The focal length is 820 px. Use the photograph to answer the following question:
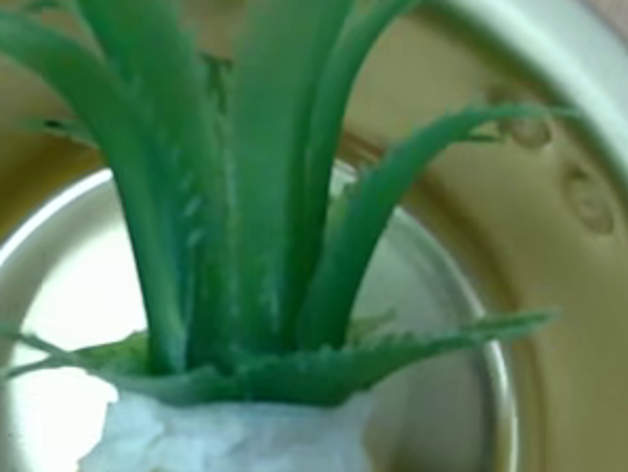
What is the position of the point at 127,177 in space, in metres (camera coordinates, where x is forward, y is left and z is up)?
(0.097, 0.022, 0.007)

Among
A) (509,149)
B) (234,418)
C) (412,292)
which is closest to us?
(234,418)

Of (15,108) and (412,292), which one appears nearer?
(15,108)

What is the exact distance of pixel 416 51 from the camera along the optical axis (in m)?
0.12

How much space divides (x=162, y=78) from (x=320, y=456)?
4.8 cm

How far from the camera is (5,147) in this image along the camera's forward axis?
0.15m

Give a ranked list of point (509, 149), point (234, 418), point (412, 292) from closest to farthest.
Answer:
point (234, 418) < point (509, 149) < point (412, 292)

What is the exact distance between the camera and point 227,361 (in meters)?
0.10

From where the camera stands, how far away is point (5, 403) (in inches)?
6.66

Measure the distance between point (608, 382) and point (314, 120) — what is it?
6.1 cm

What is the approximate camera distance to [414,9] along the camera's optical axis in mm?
108

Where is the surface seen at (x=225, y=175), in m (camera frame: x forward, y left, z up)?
(0.097, 0.010, 0.007)

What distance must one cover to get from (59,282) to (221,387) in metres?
0.09

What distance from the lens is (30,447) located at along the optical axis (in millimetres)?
168

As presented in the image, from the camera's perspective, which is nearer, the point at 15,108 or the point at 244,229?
the point at 244,229

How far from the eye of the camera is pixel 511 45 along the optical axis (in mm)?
104

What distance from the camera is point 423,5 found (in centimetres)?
10.7

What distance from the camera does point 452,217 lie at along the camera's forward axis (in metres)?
0.16

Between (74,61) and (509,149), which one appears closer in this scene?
(74,61)

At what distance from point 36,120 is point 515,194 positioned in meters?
0.09

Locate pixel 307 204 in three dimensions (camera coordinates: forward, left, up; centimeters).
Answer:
(9.8, 0.1, 0.4)

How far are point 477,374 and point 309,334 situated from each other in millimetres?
75

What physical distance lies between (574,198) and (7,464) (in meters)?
0.13
